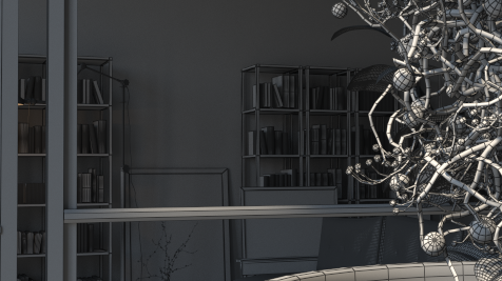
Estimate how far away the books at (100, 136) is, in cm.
824.7
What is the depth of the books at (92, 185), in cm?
821.1
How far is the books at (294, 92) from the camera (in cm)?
890.3
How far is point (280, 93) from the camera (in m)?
8.84
